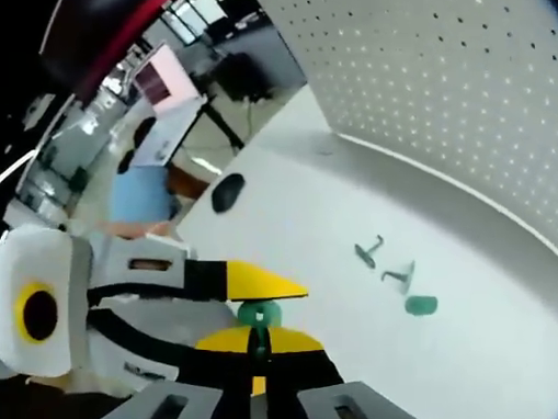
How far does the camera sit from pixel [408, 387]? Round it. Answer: Somewhere near 19 centimetres.
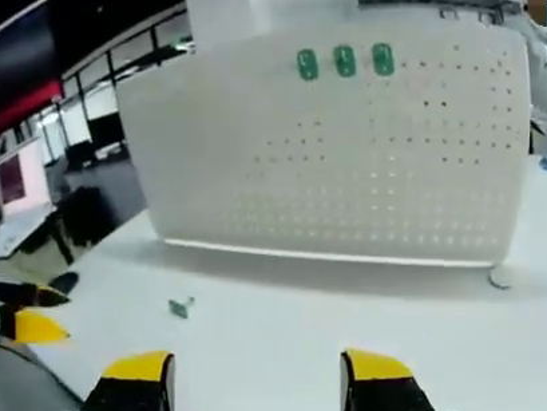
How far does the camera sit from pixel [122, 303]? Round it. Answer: Somewhere near 44 centimetres.
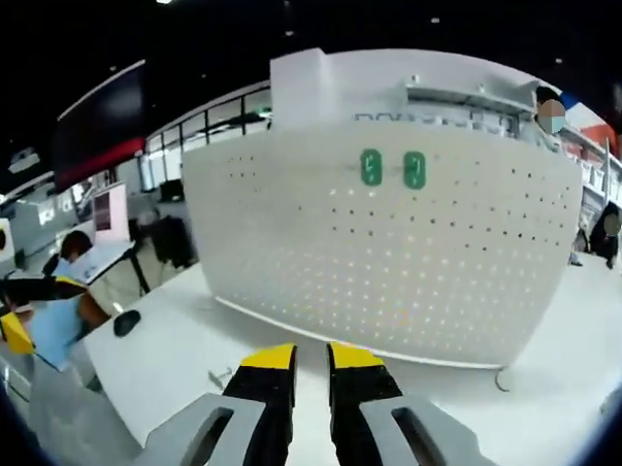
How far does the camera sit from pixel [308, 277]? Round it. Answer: Somewhere near 35 centimetres.
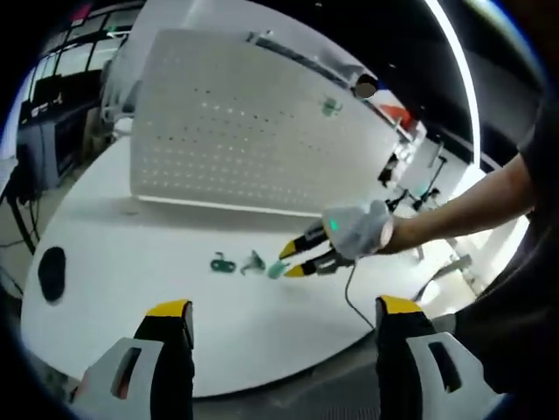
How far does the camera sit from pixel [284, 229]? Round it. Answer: Somewhere near 47 centimetres.
